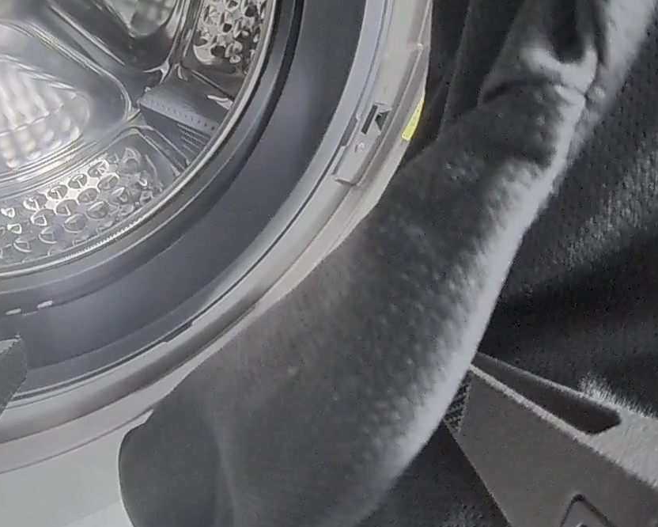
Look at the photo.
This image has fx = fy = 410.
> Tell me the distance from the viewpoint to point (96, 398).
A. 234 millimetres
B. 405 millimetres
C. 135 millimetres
A
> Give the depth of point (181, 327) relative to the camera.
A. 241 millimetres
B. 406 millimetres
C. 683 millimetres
A
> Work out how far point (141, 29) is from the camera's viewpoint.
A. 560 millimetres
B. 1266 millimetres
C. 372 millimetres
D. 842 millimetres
C
